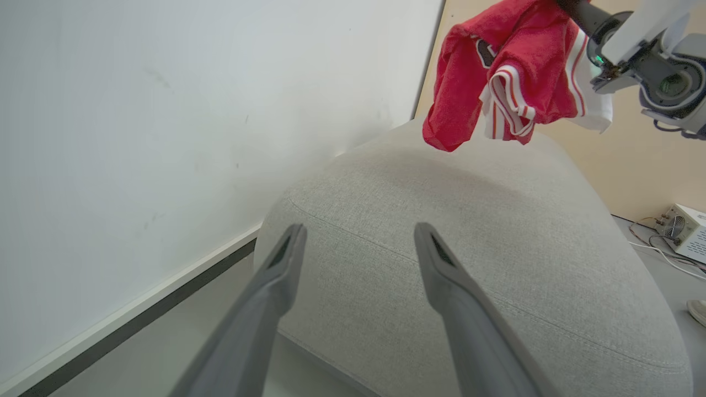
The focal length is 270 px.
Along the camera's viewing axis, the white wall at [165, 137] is forty-three centimetres out.
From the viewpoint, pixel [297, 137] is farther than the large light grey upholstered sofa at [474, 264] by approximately forty-three centimetres.
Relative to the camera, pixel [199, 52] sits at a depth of forty-two centimetres.
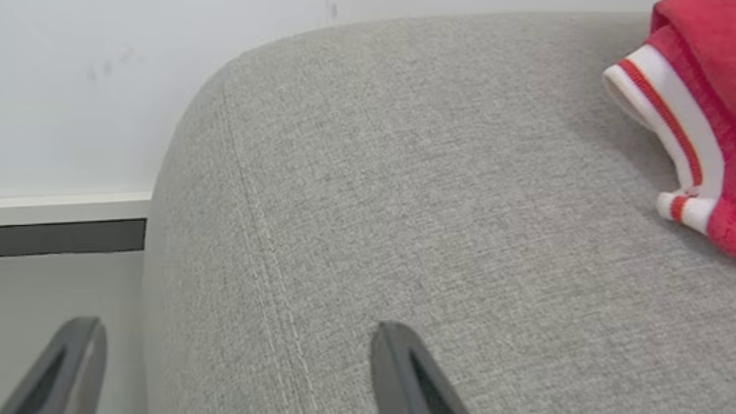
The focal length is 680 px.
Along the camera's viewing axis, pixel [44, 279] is sixty-five centimetres out.
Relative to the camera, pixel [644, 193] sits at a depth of twenty-three centimetres.
